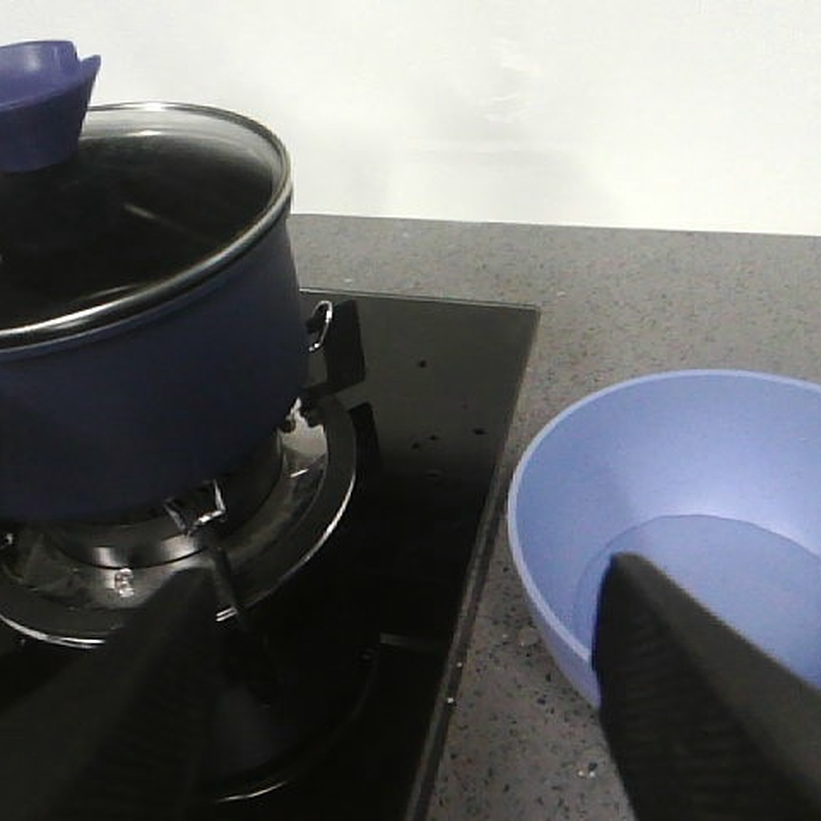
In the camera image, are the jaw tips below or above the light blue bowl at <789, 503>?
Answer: Below
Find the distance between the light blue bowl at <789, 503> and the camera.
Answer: 0.330 m
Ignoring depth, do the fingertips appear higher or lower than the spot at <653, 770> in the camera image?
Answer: Higher
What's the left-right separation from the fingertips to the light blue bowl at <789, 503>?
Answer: Right 0.149 m
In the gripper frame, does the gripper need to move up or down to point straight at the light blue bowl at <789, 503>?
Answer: Down
